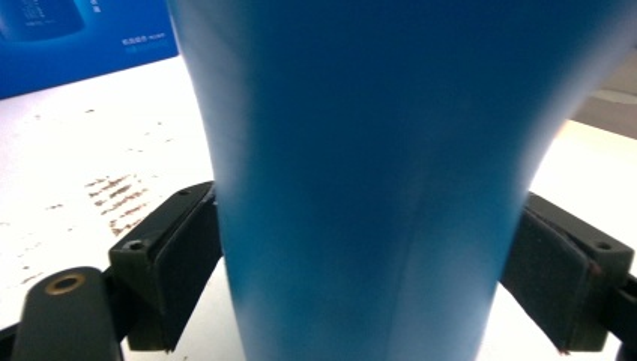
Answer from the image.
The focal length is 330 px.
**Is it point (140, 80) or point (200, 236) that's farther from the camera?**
Point (140, 80).

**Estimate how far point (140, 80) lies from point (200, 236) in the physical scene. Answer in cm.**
33.3 centimetres.

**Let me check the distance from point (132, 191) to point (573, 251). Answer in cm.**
22.2 centimetres.

